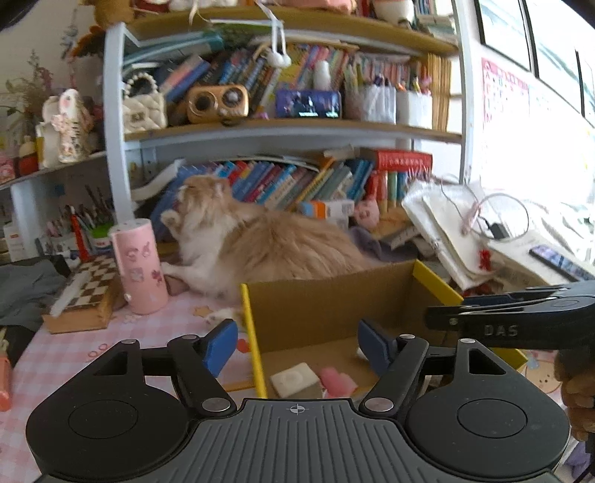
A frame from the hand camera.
- How far into the scene is the surface at [162, 91], counting from the camera? A rough figure will do. Don't use digits.
- fifty centimetres
- How far does the surface at [294, 403] sit from the surface at [174, 417]? A rough figure will do. Don't use digits.
- three centimetres
- Depth order question: does the surface at [155, 453] come after the surface at [161, 379] going away from the camera? True or false?
- false
- In terms of distance to the camera, which is greater: the surface at [174, 417] or the surface at [99, 163]?
- the surface at [99, 163]
- Not the pixel distance, the real one: how far is the surface at [99, 163] from the surface at [162, 91]? A rough figure will do. Don't use digits.
- thirty-nine centimetres
- Report the depth value at the surface at [294, 403]. A rough figure will do. Don't use digits.
- six centimetres
